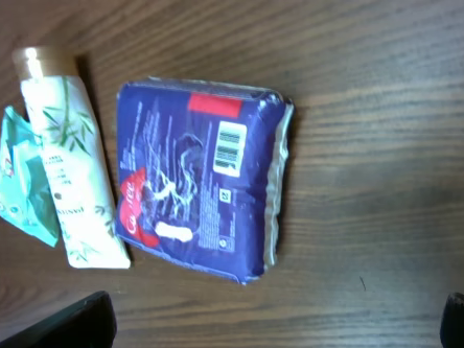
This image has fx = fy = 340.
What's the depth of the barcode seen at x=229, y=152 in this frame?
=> Close to 22 cm.
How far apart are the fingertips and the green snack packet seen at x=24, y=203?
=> It measures 35 cm.
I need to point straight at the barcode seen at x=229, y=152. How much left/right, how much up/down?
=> You'd go 3 cm left and 0 cm up.
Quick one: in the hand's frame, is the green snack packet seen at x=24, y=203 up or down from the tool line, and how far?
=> It's 8 cm down in the gripper's frame.
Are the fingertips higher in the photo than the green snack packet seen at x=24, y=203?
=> No.
